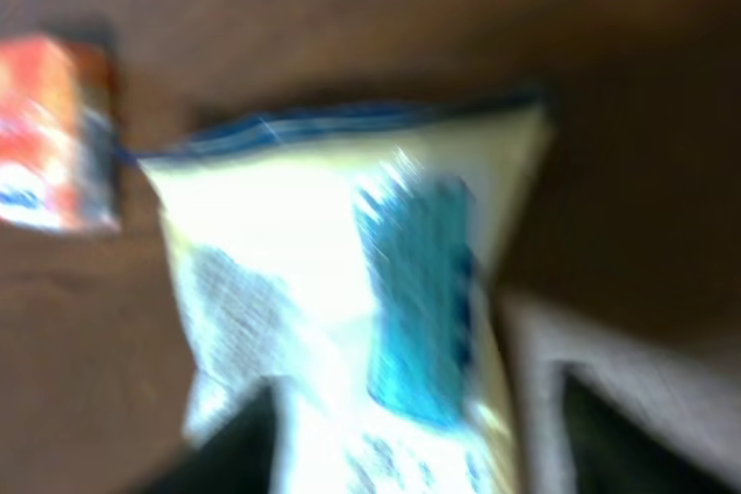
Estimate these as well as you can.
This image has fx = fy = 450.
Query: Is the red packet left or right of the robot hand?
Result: left
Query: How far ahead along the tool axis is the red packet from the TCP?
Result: 11.5 centimetres
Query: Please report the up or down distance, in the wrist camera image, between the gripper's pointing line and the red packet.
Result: 5.9 centimetres up
